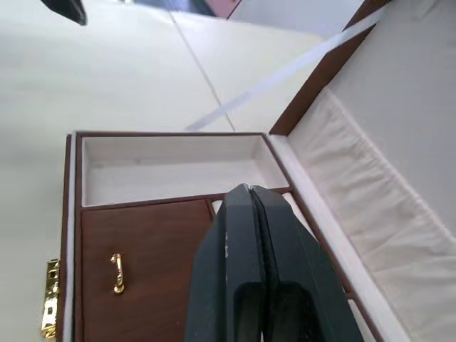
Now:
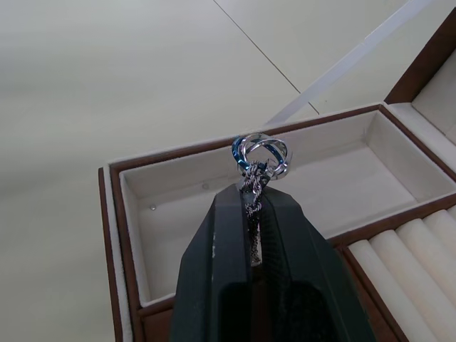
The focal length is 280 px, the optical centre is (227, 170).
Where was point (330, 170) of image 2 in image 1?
[227, 170]
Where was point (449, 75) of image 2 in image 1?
[304, 124]
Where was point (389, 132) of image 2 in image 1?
[266, 152]
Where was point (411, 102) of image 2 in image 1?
[286, 136]
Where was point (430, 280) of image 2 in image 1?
hidden
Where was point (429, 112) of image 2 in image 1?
[292, 144]
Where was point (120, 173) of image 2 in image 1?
[83, 138]
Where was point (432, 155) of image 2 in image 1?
[284, 168]
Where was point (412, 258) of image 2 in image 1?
hidden
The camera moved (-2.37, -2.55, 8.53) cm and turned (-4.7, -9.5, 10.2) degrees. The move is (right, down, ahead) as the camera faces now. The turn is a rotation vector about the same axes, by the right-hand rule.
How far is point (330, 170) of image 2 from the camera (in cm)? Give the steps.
In image 1: (227, 170)
Lens distortion: small
Corrected for the turn = (227, 170) rotated by (4.7, 9.5, -10.2) degrees = (272, 143)
Shift in x = 272 − 330 = -58 px
Pixels from centre = 272 − 227 = 45 px
Depth = (focal length × move right − pixels from centre × move ahead) / shift = (280 × (-2.37) − 45 × 8.53) / (-58) = (-663.6 − 383.85) / (-58) = -1047.45 / (-58) = 18.1 cm
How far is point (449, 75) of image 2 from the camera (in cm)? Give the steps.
In image 1: (304, 124)
Lens distortion: too large to triangulate
Depth ≈ 15.8 cm
